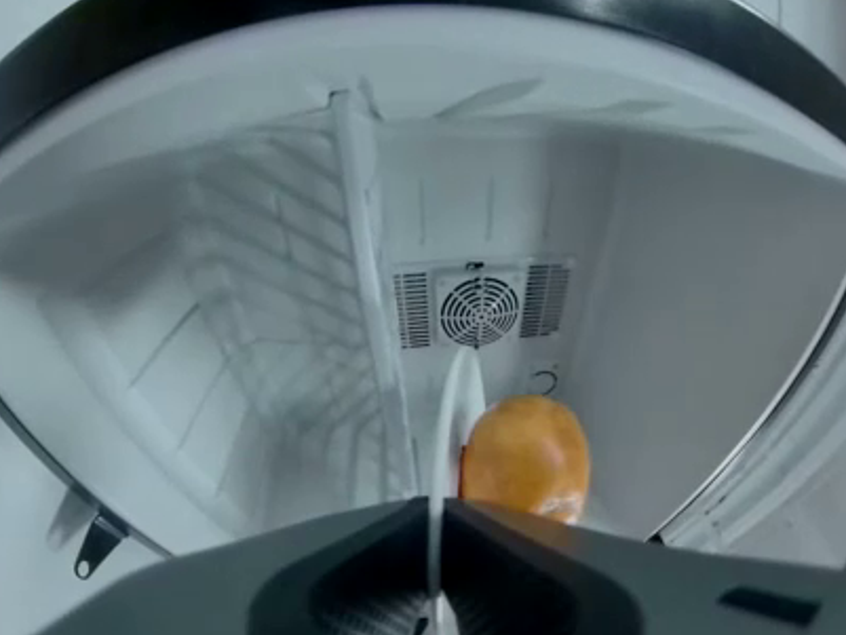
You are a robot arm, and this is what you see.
the round fan grille grip opening = 80 mm
the round fan grille/the food closer to camera = The food
